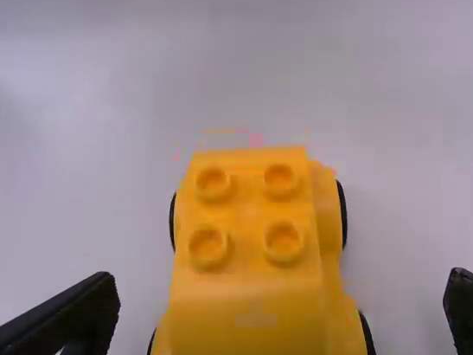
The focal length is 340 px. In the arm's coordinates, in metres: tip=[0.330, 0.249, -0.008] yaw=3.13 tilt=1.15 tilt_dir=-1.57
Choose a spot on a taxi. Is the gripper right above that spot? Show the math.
Taxi: pixel (252, 274)
Where the gripper would land: (280, 289)
Offset right in the image ≈ -0.006 m
Offset up in the image ≈ -0.004 m
Image right, in the arm's axes = (cos(yaw), sin(yaw)) = (cos(3.13), sin(3.13)) = (-1.000, 0.012)
Image up, in the arm's axes = (-sin(yaw), cos(yaw)) = (-0.012, -1.000)
Move = offset right * image right + offset up * image up = -0.006 * (-1.000, 0.012) + (-0.004) * (-0.012, -1.000) = (0.006, 0.004) m
Target = tip + move = (0.330, 0.249) + (0.006, 0.004) = (0.336, 0.253) m
Length of the move = sqrt(0.006^2 + 0.004^2) = 0.007 m
Lined up (within 0.02 m)? 0.007 < 0.02, so yes
